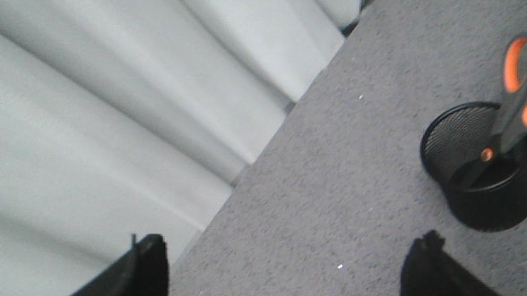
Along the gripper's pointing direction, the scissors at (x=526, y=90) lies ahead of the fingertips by 24.2 cm.
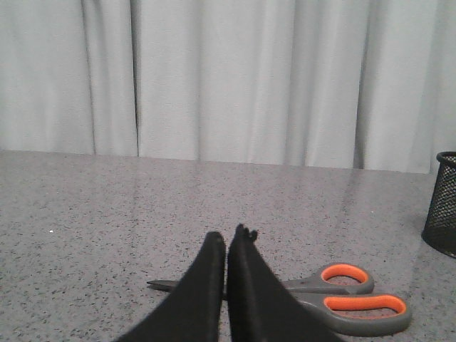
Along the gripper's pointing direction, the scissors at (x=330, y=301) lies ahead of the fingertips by 11.7 cm.
